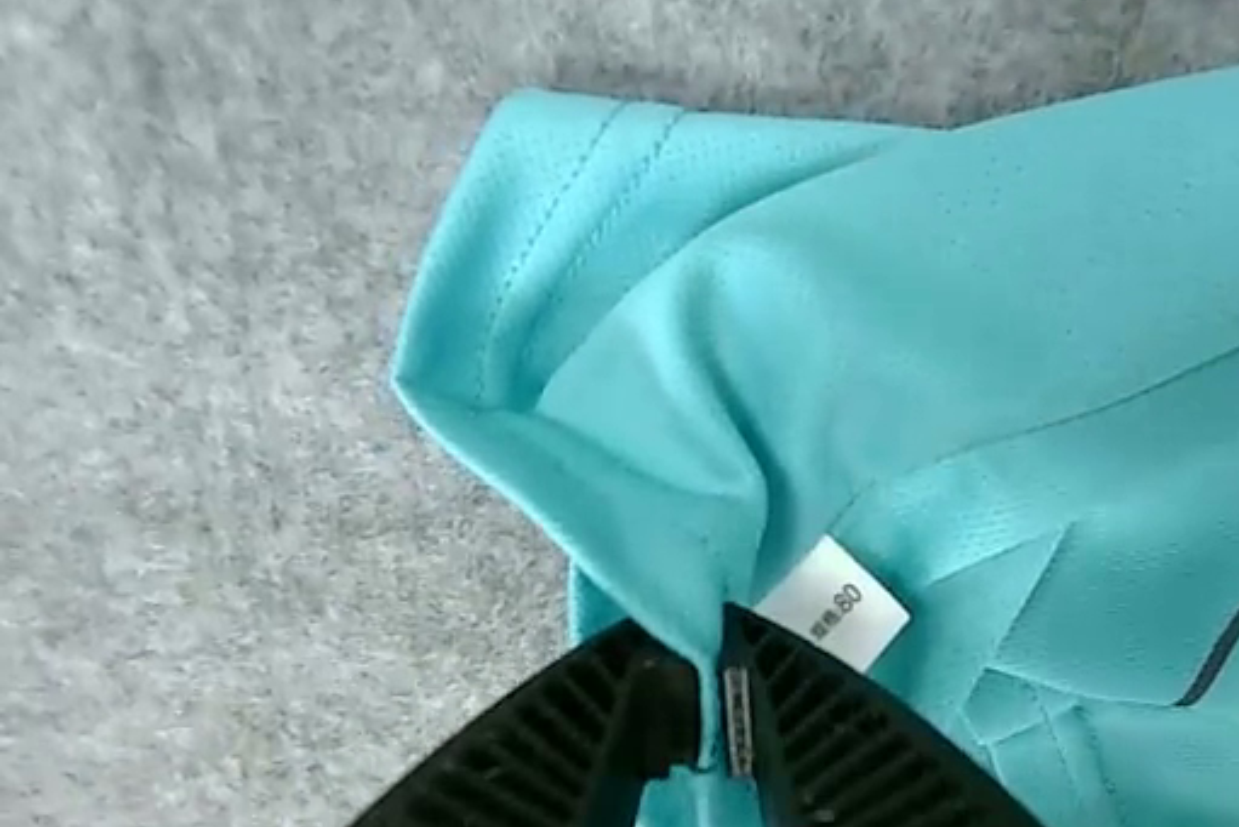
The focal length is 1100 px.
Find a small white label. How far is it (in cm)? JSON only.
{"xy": [832, 605], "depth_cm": 15.7}
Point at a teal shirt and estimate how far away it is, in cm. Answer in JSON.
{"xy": [1160, 379], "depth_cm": 14.9}
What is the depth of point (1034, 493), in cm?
15.4
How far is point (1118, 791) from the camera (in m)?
0.179
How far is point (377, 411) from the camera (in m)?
0.166
